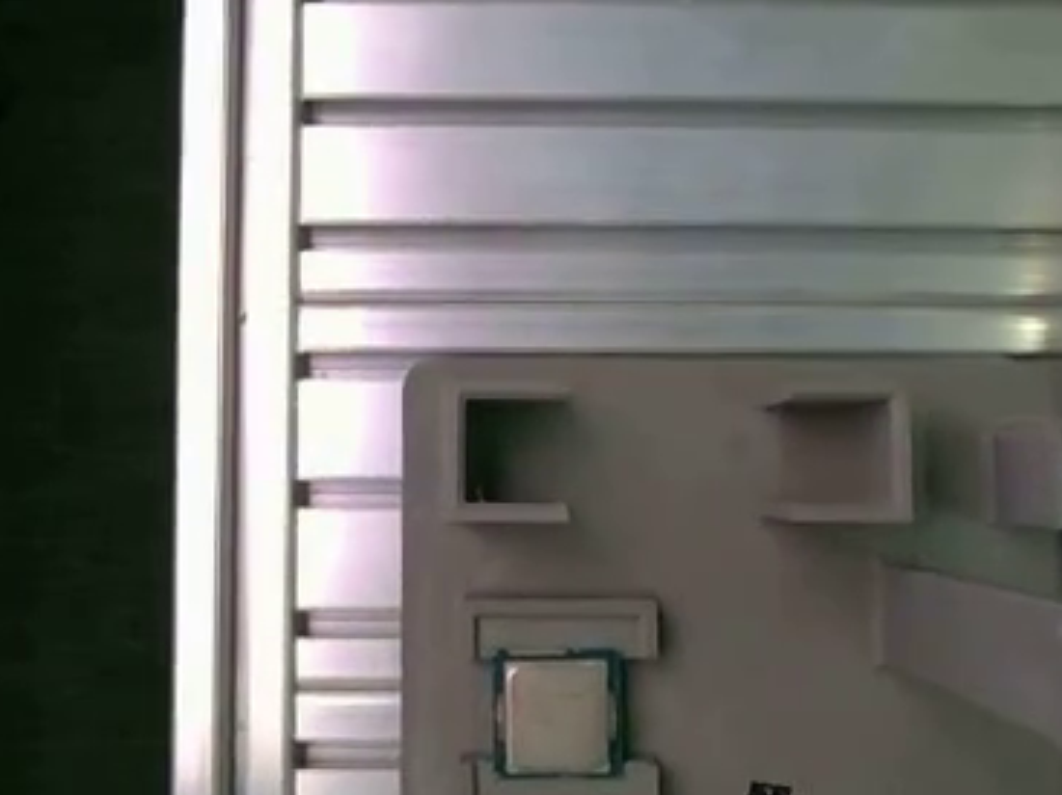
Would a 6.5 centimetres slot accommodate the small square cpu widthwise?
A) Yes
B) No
A)
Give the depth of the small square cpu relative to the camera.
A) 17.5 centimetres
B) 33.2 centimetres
B)
